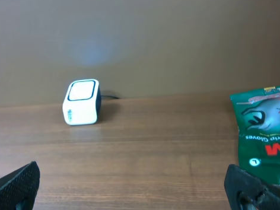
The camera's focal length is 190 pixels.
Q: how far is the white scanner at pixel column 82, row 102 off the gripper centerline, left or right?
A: 13.3 centimetres left or so.
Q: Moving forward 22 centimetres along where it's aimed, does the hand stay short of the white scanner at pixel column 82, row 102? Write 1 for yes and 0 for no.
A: 1
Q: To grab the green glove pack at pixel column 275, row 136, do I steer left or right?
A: Should be right.
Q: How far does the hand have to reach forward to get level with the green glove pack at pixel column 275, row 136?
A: The green glove pack at pixel column 275, row 136 is 23.1 centimetres ahead.
